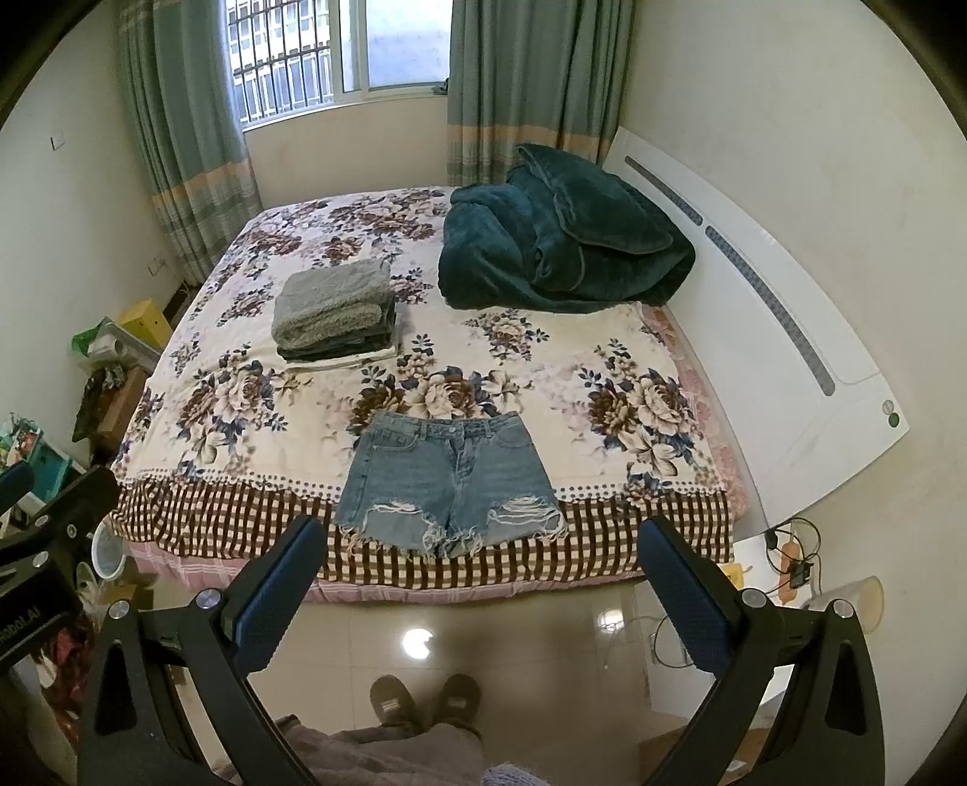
### If the image were rotated 180 degrees, which side would the grey garment at pixel (324, 304) be on, left or right?
right

### In photo terms, if a rope tied to the grey garment at pixel (324, 304) is pulled leftwards, does the grey garment at pixel (324, 304) move toward the centre or away from the centre?
away from the centre

